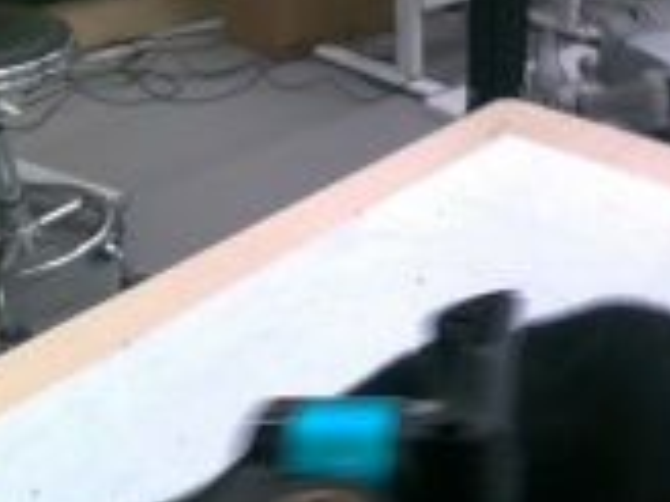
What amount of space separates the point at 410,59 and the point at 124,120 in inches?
29.90

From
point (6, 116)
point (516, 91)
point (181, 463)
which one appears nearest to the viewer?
point (181, 463)

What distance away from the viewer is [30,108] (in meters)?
2.548

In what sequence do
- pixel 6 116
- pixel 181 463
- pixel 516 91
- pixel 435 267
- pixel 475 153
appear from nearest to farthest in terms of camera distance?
pixel 181 463
pixel 435 267
pixel 475 153
pixel 516 91
pixel 6 116

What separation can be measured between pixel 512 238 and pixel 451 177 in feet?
0.343

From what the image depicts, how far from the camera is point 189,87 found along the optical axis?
2.651 metres

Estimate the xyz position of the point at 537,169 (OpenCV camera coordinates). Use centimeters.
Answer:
(17.0, -7.0, 73.9)

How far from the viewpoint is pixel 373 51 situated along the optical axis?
2.803 meters

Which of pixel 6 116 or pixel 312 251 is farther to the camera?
pixel 6 116

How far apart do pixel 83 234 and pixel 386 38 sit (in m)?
1.383

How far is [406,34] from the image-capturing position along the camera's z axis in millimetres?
2490

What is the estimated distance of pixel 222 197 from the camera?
208.3 cm

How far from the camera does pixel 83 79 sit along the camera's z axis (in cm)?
272.6

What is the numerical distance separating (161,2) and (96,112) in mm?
647

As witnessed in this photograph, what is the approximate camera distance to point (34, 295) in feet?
5.822

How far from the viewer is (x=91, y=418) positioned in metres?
0.515

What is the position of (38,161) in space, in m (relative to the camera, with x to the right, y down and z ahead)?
(-0.656, -0.199, 2.278)

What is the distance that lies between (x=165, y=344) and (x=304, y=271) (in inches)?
4.21

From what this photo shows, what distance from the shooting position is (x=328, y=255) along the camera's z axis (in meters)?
0.643

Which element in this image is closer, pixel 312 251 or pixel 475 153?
pixel 312 251

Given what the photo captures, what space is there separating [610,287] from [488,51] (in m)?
1.086

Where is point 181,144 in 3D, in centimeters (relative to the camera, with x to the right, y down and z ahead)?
(-35.1, -25.2, 232.4)
